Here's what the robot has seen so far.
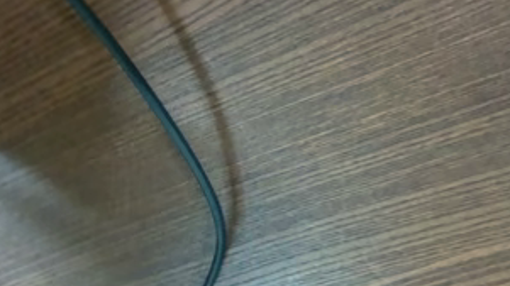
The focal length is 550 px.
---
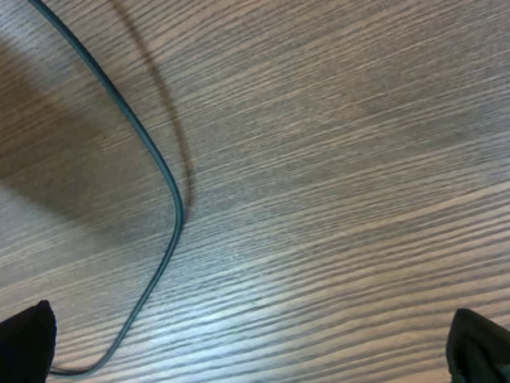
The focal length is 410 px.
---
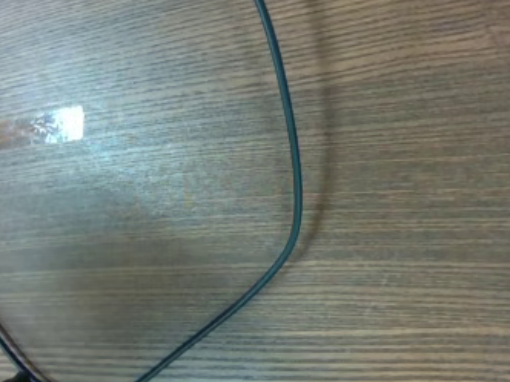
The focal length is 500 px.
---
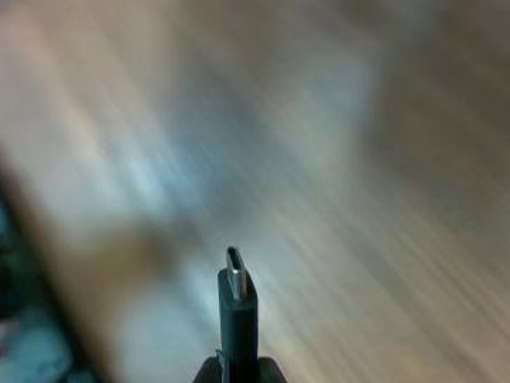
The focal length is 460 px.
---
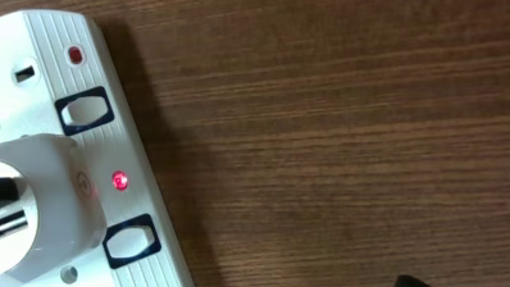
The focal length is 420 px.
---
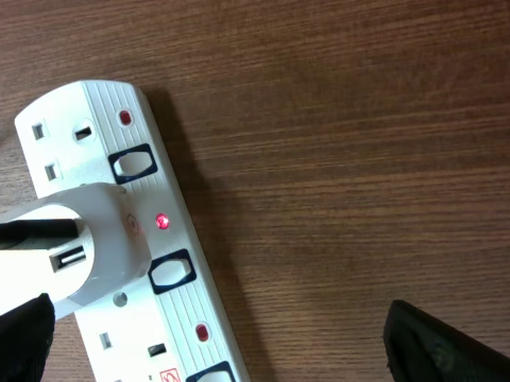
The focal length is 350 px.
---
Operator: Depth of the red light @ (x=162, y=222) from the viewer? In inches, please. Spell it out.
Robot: six inches
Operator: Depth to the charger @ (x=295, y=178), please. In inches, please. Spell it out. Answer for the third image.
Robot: ten inches
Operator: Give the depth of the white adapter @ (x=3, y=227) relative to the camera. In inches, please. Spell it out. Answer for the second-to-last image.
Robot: five inches
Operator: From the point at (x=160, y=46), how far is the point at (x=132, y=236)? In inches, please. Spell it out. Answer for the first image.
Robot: three inches
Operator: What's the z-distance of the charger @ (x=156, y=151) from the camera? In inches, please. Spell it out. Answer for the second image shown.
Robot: eight inches
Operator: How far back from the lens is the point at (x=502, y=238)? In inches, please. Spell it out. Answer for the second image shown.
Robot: eight inches
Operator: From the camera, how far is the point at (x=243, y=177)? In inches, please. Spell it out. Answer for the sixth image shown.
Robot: seven inches
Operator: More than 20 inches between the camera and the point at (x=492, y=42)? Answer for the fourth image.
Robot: no
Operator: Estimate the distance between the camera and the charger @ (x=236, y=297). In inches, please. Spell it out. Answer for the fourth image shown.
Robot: three inches
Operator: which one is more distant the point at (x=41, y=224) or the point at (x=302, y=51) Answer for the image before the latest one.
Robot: the point at (x=302, y=51)
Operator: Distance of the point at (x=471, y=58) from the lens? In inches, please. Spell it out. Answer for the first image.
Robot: seven inches
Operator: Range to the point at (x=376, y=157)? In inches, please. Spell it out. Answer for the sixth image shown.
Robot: seven inches
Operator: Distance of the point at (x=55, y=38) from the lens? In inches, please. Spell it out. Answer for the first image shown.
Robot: nine inches
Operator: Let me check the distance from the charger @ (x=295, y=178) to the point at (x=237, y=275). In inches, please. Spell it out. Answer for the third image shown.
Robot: two inches
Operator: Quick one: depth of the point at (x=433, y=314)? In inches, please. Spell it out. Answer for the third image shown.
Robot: nine inches
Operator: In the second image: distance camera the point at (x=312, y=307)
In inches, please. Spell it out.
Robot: nine inches
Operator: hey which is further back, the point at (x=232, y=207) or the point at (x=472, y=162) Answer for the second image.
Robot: the point at (x=232, y=207)
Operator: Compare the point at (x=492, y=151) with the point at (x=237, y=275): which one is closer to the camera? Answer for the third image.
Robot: the point at (x=492, y=151)
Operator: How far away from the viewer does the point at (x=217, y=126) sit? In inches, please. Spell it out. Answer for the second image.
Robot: eight inches
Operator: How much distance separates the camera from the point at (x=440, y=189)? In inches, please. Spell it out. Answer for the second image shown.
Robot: eight inches
